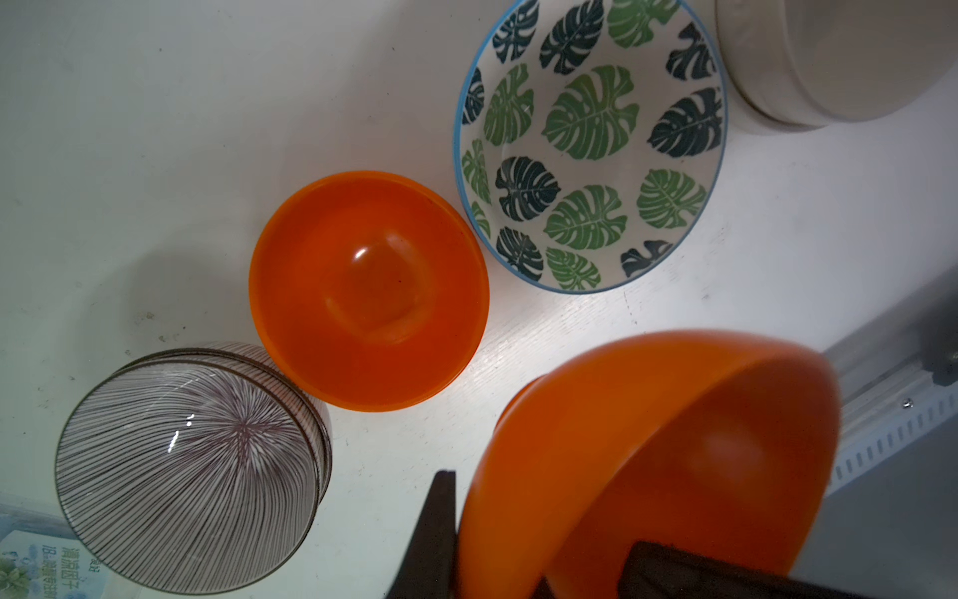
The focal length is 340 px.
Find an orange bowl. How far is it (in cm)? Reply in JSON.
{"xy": [370, 281], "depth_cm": 19.2}
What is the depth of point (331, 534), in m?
0.256
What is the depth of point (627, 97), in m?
0.175
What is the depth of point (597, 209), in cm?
19.4
